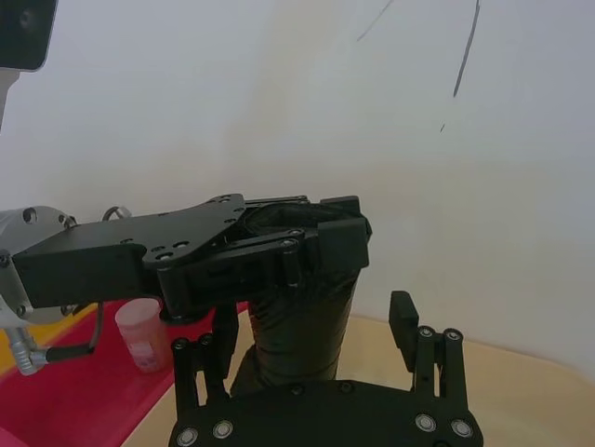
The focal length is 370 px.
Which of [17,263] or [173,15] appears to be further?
[173,15]

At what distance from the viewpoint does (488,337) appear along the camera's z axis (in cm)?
33.8

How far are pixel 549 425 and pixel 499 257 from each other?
157 mm

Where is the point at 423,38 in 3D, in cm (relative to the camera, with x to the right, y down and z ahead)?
(9.0, -13.4, 26.2)

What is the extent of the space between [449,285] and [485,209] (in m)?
0.080

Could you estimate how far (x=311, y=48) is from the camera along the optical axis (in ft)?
0.985

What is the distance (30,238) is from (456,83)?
280mm

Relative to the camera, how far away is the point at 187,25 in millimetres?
340

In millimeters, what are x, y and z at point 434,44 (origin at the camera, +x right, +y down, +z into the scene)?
(97, -129, 260)

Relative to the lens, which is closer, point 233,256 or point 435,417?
point 435,417

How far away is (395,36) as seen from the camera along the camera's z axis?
269 millimetres

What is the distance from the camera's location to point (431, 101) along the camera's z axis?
0.909ft

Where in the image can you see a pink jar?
[140, 333]

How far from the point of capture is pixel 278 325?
155 millimetres

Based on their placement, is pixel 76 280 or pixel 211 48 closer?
pixel 76 280

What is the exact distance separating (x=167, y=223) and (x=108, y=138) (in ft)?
1.187

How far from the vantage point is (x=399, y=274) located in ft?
1.156

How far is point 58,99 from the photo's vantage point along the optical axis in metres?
0.467
